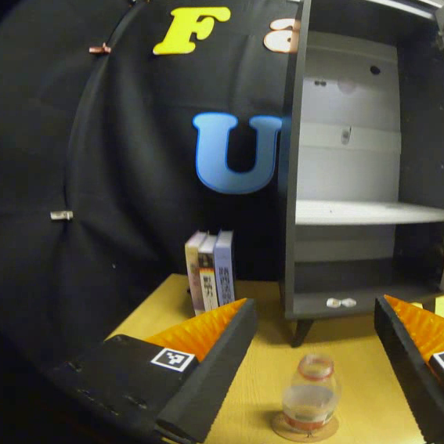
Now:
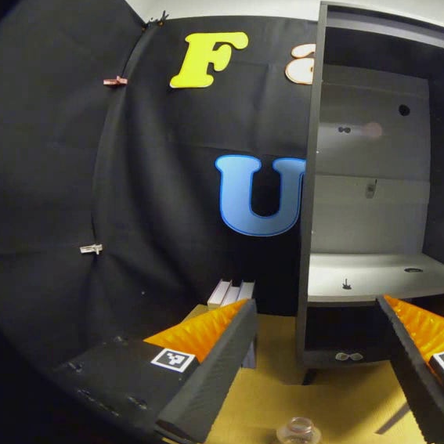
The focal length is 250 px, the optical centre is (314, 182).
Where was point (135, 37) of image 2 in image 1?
[123, 12]
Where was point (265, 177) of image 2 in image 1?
[241, 133]
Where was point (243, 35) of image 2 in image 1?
[226, 10]
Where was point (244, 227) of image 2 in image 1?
[219, 184]
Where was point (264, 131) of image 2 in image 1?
[242, 93]
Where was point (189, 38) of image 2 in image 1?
[175, 12]
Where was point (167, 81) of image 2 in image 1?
[151, 48]
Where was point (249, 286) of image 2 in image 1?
[227, 234]
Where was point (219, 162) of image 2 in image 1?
[197, 120]
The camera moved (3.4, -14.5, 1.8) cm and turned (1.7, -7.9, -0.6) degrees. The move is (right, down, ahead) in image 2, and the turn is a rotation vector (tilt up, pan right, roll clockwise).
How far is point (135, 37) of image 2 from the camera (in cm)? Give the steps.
Match in image 1: (123, 12)
Lens distortion: too large to triangulate
Depth ≈ 73.1 cm
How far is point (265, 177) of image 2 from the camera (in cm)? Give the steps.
Match in image 1: (241, 133)
Lens distortion: too large to triangulate
Depth ≈ 82.9 cm
